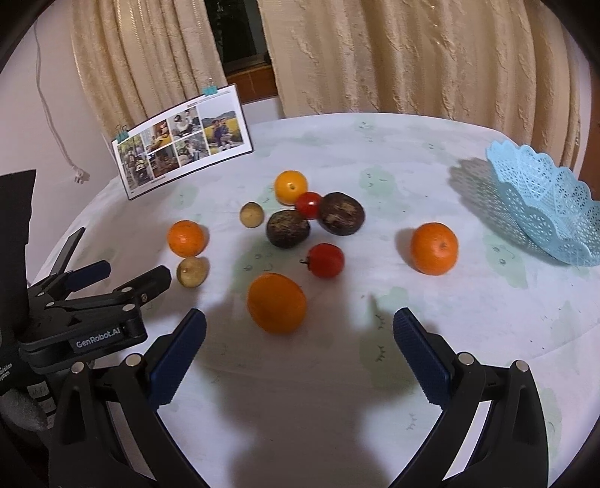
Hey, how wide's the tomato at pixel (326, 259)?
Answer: 0.027 m
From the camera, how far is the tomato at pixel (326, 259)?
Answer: 0.163 m
